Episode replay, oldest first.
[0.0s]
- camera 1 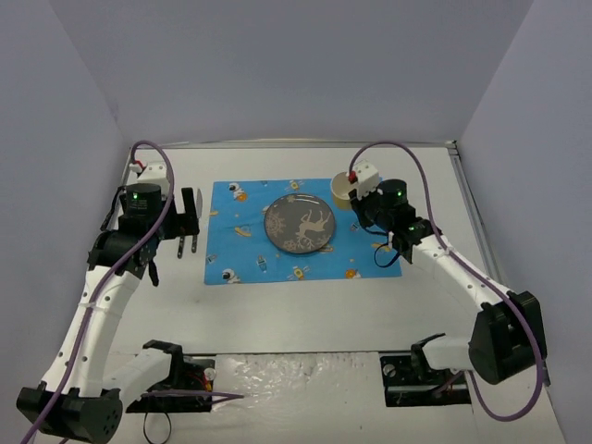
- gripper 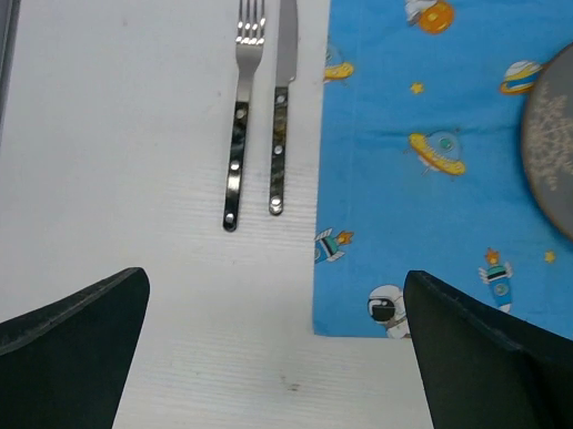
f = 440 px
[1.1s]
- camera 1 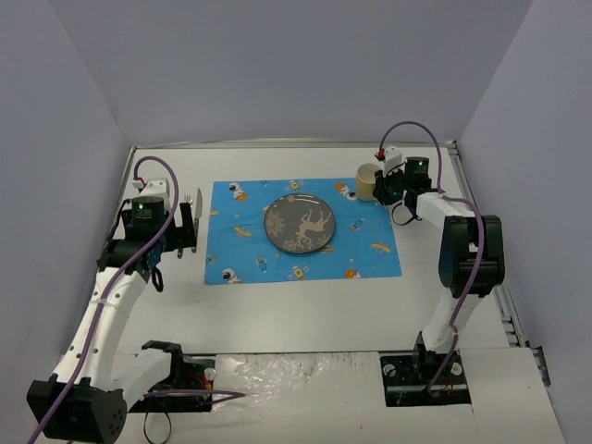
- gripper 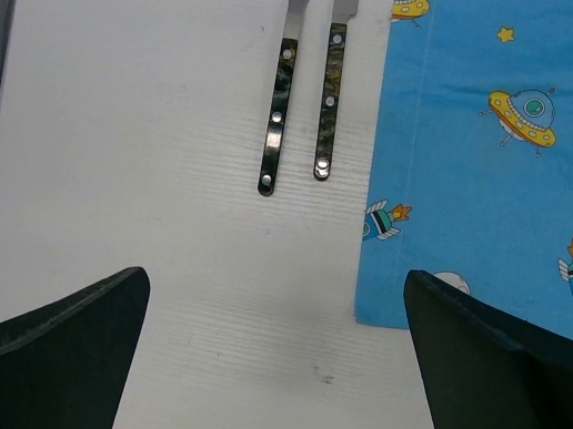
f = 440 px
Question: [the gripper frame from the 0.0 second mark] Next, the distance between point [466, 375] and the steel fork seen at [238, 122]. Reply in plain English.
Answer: It's about 32.2 centimeters.

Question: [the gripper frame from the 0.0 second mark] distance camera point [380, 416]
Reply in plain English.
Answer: The depth is 36.5 centimeters.

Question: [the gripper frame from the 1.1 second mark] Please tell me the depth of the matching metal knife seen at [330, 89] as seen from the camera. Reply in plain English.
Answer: Close to 32.0 centimeters.

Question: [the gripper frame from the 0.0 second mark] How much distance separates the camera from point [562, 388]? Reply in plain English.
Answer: Close to 6.2 centimeters.

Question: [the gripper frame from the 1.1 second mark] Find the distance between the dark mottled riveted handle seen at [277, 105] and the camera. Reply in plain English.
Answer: I'd estimate 31.9 centimeters.

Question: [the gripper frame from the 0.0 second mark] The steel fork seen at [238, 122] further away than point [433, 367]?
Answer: Yes

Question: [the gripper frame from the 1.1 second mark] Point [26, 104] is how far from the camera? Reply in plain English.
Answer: Around 34.2 centimeters.

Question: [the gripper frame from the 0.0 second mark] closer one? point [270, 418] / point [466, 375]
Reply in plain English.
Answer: I'd say point [466, 375].

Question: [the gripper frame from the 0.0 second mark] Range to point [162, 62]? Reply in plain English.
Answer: Maybe 40.2 centimeters.

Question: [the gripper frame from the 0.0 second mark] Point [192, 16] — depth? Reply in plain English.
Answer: That's 40.6 centimeters.

